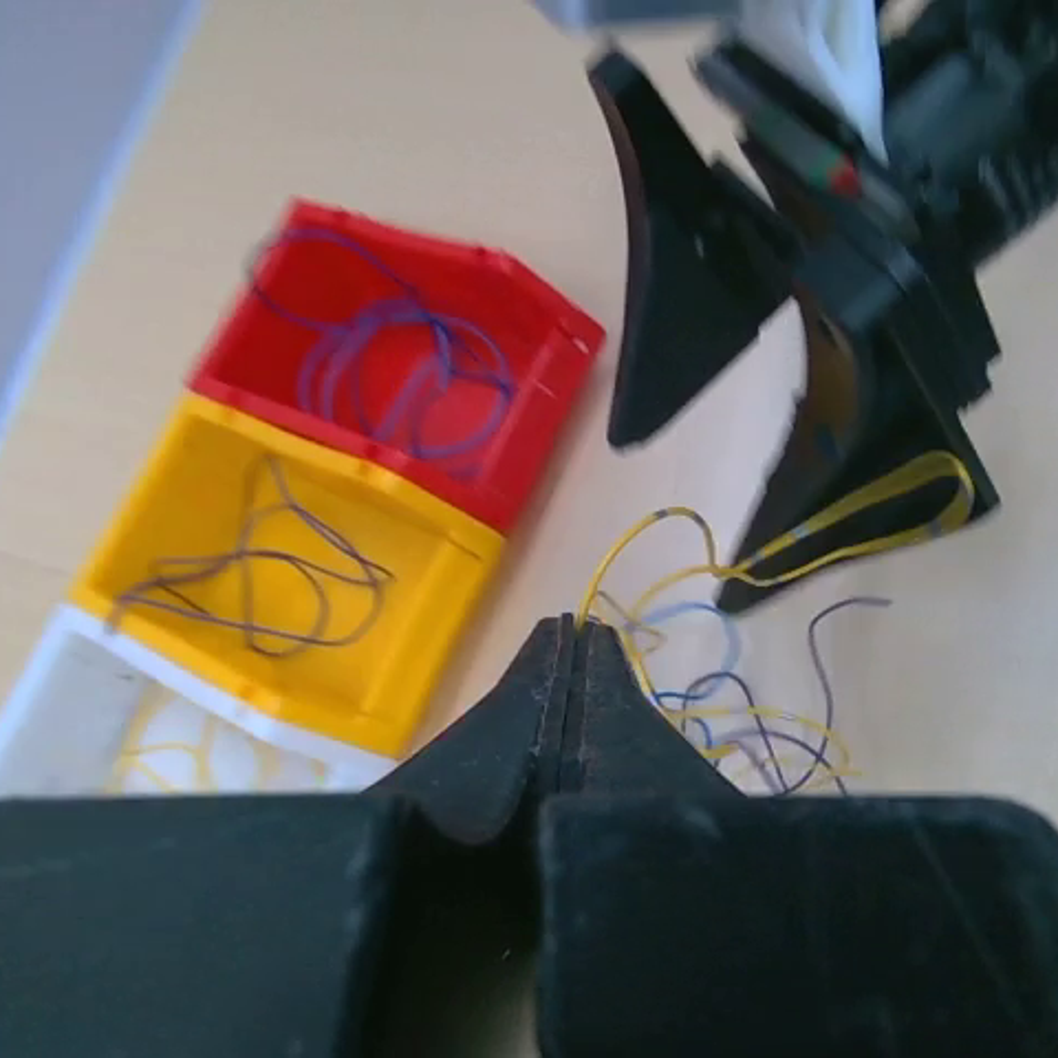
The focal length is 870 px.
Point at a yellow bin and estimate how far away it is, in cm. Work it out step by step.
Location: (452, 549)
Edges: (134, 487), (446, 657)
Span in pixels = √((446 - 134)² + (657 - 487)²) = 355 px
Real span ≈ 18.1 cm
Depth = focal length × real span / span in pixels = 870 × 18.1 / 355 = 44.4 cm
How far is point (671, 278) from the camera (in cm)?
24.8
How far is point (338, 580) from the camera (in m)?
0.479
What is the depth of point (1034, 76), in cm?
17.8
